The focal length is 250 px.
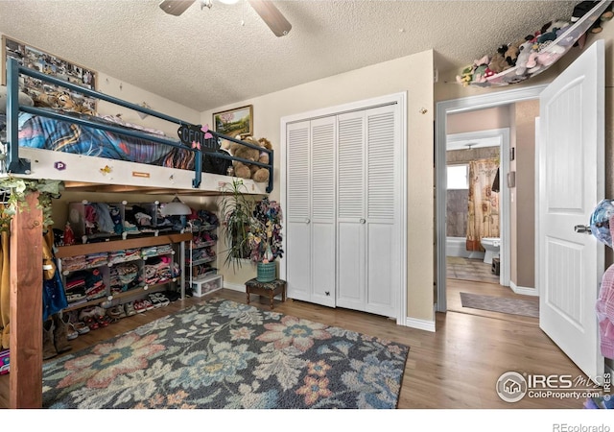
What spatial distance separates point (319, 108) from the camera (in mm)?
2721

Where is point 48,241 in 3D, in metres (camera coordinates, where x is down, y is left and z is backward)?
(0.18, 1.81, -1.76)

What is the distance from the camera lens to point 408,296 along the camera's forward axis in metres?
2.30

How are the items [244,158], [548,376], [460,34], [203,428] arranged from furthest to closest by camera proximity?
[244,158] > [460,34] > [548,376] > [203,428]

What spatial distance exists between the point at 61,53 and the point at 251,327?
2.95 m

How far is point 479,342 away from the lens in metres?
1.98

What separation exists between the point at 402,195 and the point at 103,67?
314 centimetres

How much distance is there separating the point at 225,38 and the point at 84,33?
1092 mm

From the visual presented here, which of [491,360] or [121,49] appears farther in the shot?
[121,49]

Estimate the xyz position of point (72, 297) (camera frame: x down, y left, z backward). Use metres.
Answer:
(0.70, 2.02, -2.16)

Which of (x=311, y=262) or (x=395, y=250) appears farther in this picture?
(x=311, y=262)

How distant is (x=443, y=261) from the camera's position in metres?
2.63

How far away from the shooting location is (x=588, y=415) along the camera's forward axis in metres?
1.03

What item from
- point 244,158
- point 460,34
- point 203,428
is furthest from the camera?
point 244,158

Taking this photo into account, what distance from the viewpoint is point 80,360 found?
1.74 metres

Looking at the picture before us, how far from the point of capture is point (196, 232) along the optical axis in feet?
10.7

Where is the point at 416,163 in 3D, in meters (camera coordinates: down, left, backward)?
(-0.47, -0.99, -2.26)

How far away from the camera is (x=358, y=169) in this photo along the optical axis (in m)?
2.52

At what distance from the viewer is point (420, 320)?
2.24 metres

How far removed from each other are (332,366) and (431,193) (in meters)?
1.60

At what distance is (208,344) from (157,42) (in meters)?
2.49

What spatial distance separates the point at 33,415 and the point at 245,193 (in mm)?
2053

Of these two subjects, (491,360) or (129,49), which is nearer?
(491,360)
